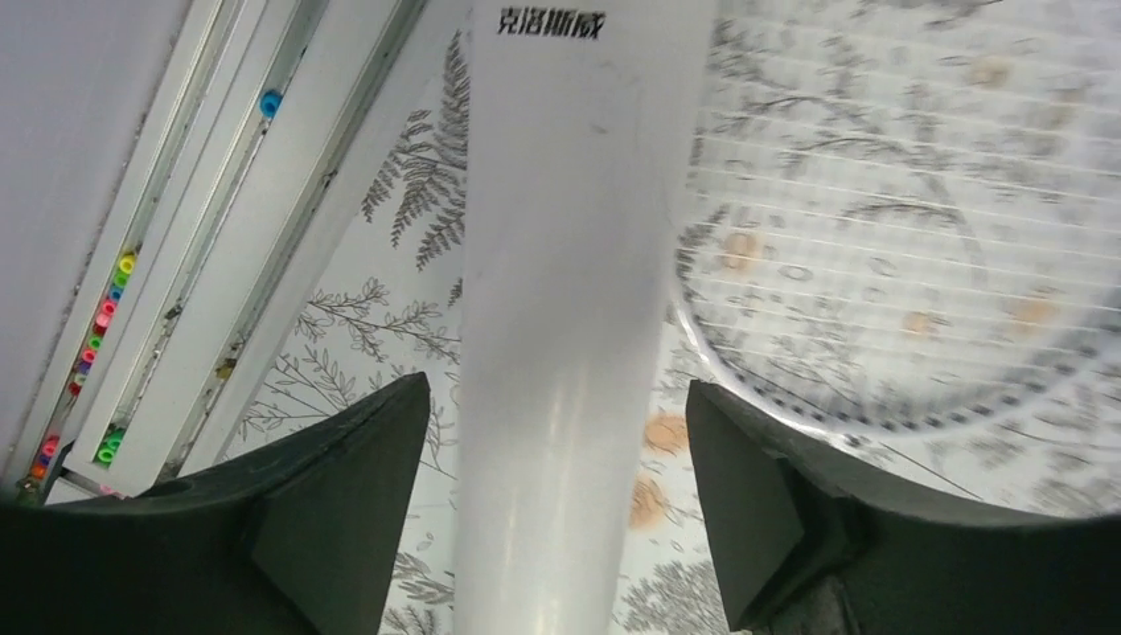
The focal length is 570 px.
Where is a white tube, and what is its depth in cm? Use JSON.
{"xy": [582, 102], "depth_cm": 17.8}
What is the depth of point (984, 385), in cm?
22.6
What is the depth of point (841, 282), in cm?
21.3
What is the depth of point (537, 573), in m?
0.26
